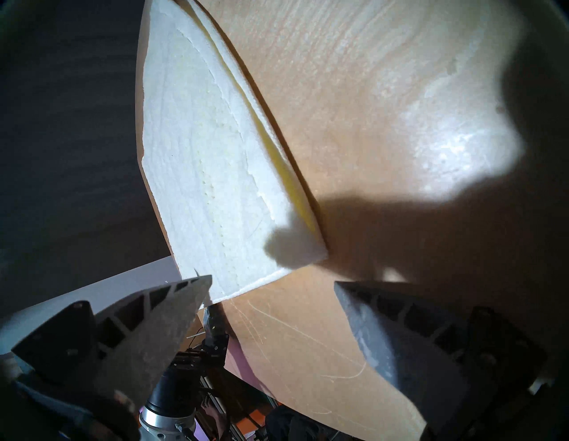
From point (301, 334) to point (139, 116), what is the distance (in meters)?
0.48

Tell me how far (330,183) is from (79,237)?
2.27 metres

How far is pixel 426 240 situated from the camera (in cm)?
7.2

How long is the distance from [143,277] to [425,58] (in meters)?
1.51

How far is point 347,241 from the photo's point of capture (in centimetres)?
10.0

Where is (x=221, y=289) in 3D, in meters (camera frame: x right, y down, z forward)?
(-0.070, 0.083, 0.248)

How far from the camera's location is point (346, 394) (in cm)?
13.8

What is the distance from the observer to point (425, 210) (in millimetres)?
70

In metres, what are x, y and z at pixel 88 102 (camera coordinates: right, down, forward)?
(-0.835, -0.501, 0.754)

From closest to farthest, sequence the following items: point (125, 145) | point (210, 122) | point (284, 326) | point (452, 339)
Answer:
point (452, 339) < point (210, 122) < point (284, 326) < point (125, 145)

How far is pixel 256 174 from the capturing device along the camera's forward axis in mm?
119

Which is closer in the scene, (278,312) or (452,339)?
(452,339)

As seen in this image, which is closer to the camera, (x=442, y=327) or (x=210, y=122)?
(x=442, y=327)

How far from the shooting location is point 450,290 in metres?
0.07

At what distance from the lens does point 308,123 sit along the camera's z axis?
0.317 feet

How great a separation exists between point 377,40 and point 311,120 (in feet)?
0.13

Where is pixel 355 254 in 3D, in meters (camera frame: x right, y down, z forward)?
(0.034, 0.017, 0.099)

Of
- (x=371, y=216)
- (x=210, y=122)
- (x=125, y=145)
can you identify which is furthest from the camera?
(x=125, y=145)

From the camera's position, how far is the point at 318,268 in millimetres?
121

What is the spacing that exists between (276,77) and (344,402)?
219 mm

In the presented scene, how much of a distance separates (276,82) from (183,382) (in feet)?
1.12

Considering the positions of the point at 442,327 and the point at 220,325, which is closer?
the point at 442,327

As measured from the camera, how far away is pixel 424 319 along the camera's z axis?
0.211 ft
